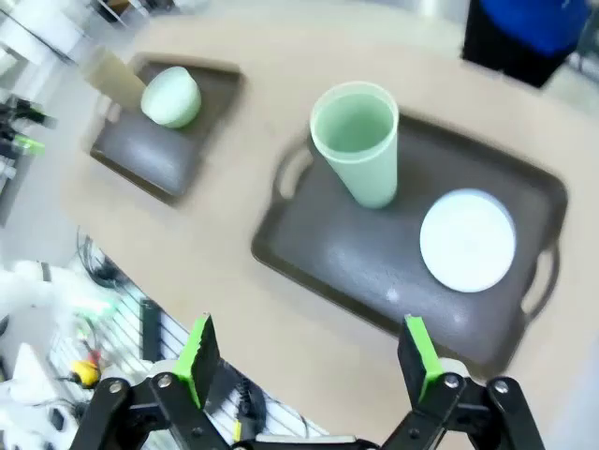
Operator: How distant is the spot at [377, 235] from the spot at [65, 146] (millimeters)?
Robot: 2982 millimeters
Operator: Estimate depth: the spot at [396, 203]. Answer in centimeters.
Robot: 45.9 centimeters
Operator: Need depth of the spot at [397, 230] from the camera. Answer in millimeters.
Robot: 449 millimeters
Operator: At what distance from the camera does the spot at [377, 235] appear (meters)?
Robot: 0.456 meters
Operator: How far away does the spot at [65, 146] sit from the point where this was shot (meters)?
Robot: 2.370 meters
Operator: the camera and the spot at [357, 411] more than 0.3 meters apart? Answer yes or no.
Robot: yes
